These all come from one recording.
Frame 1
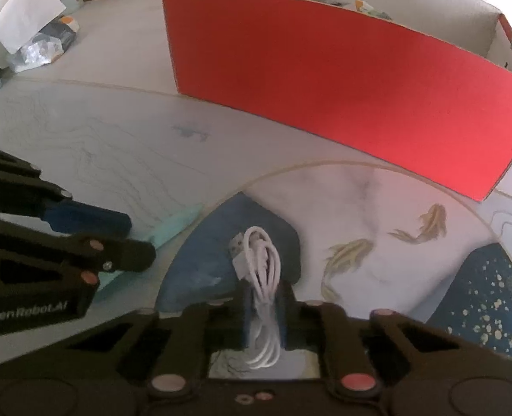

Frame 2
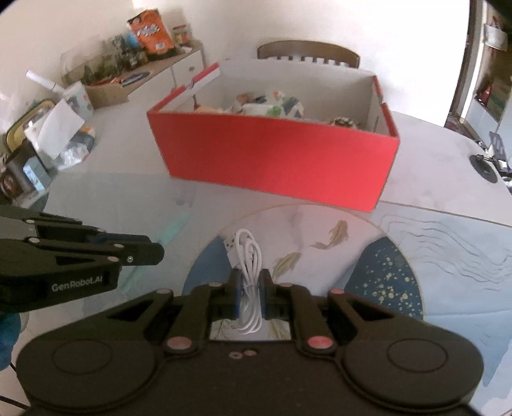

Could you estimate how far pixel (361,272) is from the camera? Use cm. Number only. 22
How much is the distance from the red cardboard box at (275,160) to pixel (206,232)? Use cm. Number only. 11
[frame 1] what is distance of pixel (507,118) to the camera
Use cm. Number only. 14
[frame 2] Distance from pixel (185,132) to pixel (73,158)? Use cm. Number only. 33
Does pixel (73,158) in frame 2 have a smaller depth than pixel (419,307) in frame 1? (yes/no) No.
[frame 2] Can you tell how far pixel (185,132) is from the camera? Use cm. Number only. 25
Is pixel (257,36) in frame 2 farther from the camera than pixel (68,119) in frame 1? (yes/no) Yes.
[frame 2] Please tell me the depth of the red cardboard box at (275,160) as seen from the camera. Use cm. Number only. 25
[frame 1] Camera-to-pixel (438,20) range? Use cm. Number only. 27
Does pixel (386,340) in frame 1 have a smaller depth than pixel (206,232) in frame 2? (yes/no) Yes.
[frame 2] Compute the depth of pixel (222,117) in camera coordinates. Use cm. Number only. 22
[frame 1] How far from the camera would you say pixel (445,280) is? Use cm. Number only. 17
